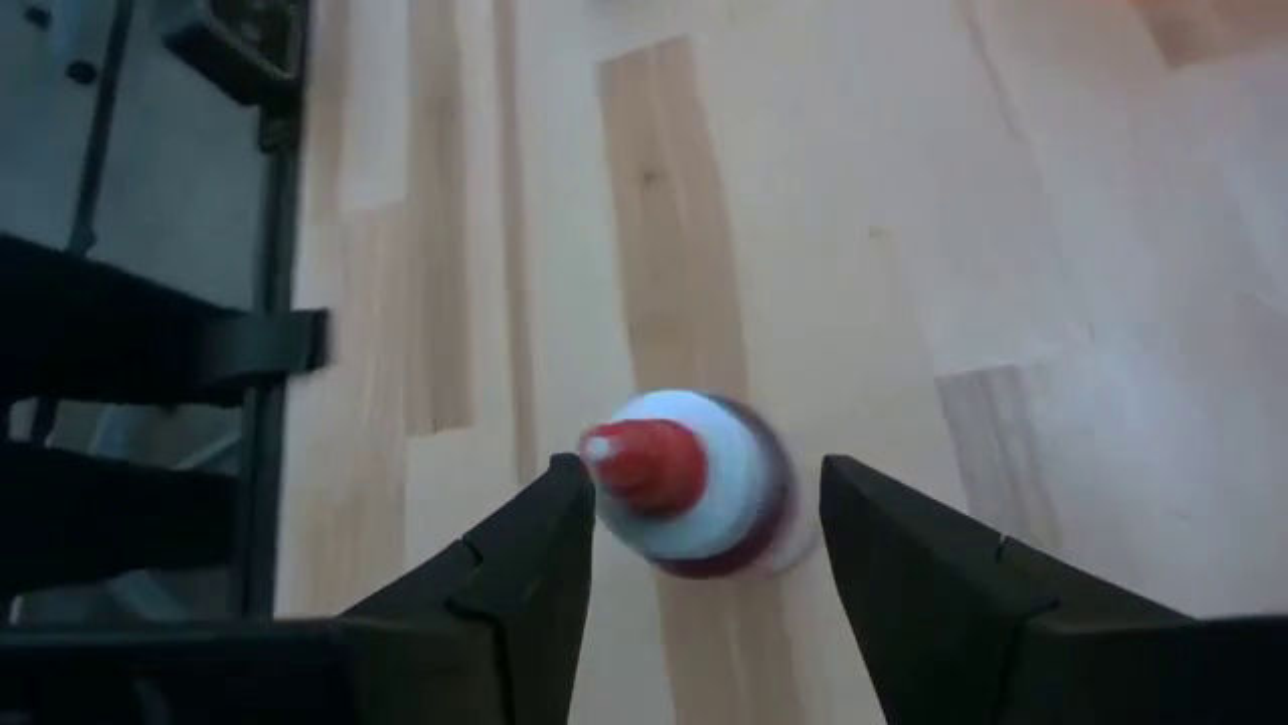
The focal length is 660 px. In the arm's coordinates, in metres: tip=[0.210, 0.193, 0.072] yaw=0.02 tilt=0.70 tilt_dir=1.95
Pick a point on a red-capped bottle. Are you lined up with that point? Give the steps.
Red-capped bottle: at (683, 486)
Going straight down, the gripper lands at: (724, 487)
Gap right in the image ≈ -0.007 m
Gap up in the image ≈ 0.000 m
Image right, in the arm's axes = (cos(yaw), sin(yaw)) = (cos(0.02), sin(0.02)) = (1.000, 0.020)
Image up, in the arm's axes = (-sin(yaw), cos(yaw)) = (-0.020, 1.000)
Move = gap right × image right + gap up × image up = -0.007 × (1.000, 0.020) + 0.000 × (-0.020, 1.000) = (-0.007, 0.000) m
Target = tip + move = (0.210, 0.193) + (-0.007, 0.000) = (0.203, 0.193) m
Distance to move = √((-0.007)² + 0.000²) = 0.007 m
Lined up (within 0.02 m)? 0.007 < 0.02, so yes
